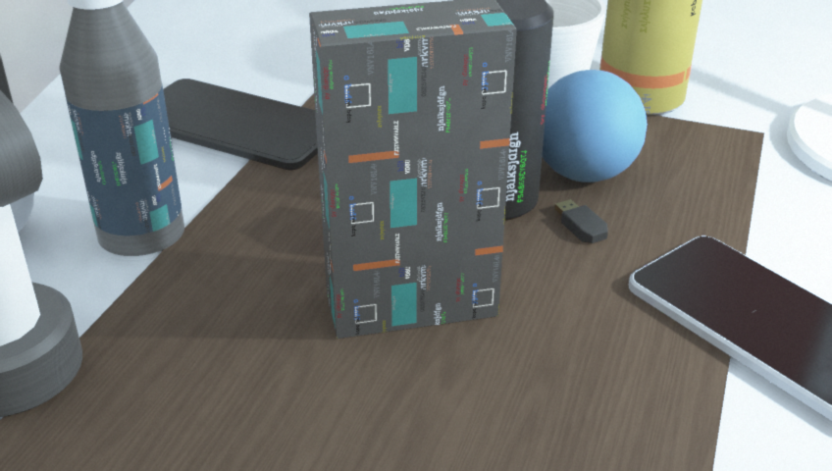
Find the real distance, not the image one, between the ball at (593,126) and the USB stick at (582,222). (in m)
0.060

How much is the distance from point (351,49) to the box at (412,160)? (in m)
0.066

Estimate the camera's range to point (351,49). (in m)
0.445

I'd like to know which is nearer the camera: the phone at (241,124) or the ball at (593,126).
ball

Give the depth of the box at (412,160) relative to the camera. (in m)
0.484

Camera-to-USB stick at (582,222) range? (in m)
0.614

Determine whether point (778,141) or point (260,458) is closer to the camera.
point (260,458)

